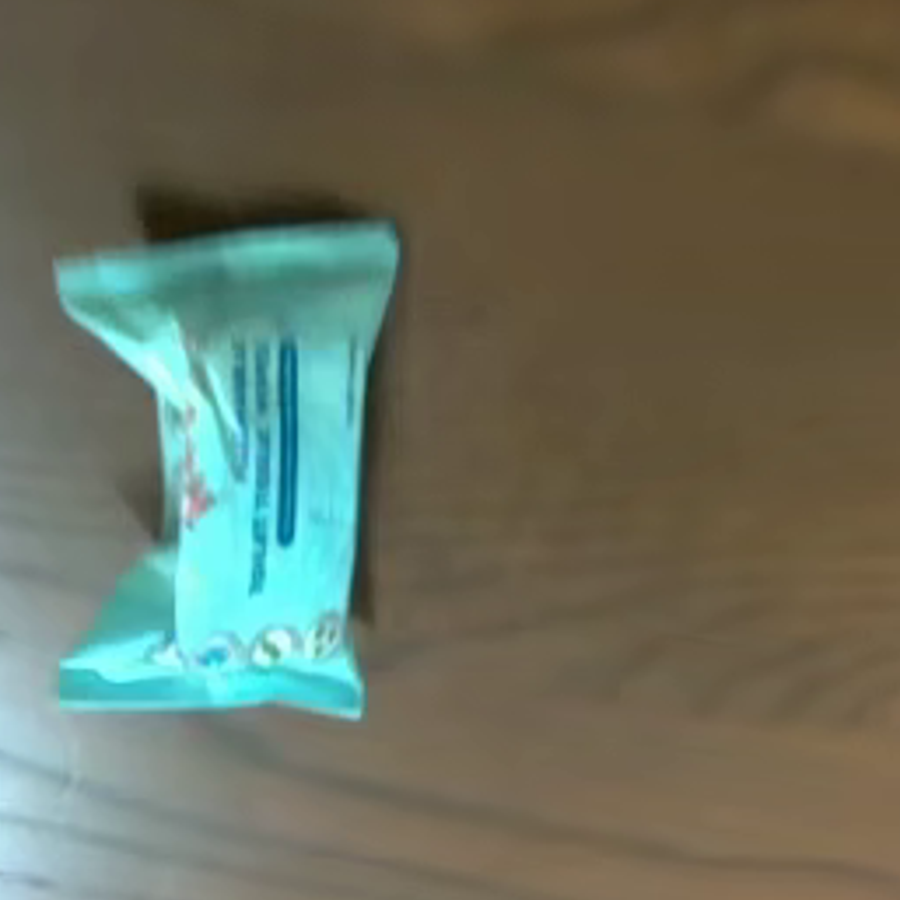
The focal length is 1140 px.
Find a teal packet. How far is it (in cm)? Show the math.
Position in the image: (236, 313)
Opposite edges: (227, 236), (227, 705)
Size in pixels = 705 - 236 = 469 px
Physical size ≈ 11.9 cm
Depth = focal length × physical size / size in pixels = 1140 × 11.9 / 469 = 28.9 cm
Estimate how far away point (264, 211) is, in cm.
29.8
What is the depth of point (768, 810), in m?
0.369
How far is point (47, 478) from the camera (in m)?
0.304
